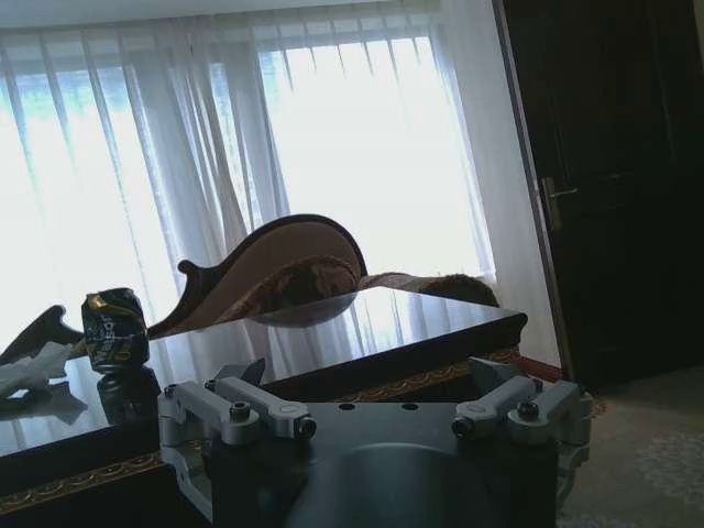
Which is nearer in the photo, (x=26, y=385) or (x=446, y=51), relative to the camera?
(x=26, y=385)

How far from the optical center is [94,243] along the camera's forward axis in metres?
2.328

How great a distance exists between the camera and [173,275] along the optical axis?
7.963 feet

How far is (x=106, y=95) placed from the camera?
2.345 meters

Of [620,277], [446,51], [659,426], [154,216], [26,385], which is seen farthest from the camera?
[446,51]

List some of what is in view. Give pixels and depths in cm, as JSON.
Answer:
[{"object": "paper wad", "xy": [24, 375], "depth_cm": 49.5}]

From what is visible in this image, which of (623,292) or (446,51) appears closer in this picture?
(623,292)

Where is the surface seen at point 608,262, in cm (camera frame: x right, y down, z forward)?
(116.3, -2.0, 189.9)

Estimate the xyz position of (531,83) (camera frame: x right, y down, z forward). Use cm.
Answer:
(79.4, -79.3, 183.8)

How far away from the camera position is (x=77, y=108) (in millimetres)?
2309

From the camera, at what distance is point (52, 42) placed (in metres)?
2.277

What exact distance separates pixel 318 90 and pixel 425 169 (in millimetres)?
840

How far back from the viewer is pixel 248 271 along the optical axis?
1907 mm

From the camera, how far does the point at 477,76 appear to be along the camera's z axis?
83.76 inches

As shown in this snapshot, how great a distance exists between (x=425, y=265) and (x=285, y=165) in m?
1.089

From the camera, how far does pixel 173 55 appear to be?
2434 mm

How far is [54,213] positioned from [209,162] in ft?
2.824

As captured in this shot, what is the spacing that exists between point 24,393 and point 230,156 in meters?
2.192
